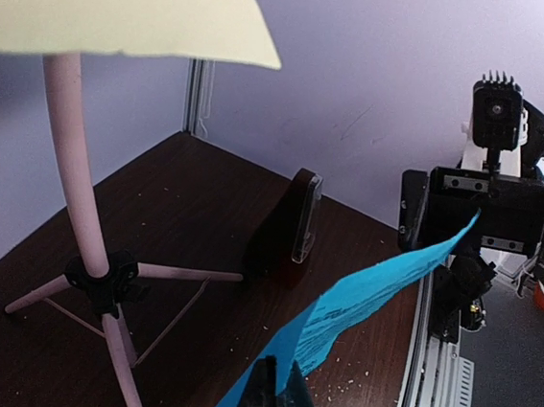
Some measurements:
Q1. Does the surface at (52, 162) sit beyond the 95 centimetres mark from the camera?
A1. No.

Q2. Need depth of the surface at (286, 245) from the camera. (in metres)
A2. 0.502 metres.

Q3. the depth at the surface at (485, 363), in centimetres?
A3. 48.6 centimetres.

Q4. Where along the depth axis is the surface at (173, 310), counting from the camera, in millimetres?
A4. 466 millimetres.

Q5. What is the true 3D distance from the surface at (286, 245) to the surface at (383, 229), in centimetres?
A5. 33.2 centimetres.

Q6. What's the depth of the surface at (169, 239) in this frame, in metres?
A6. 0.568 metres.

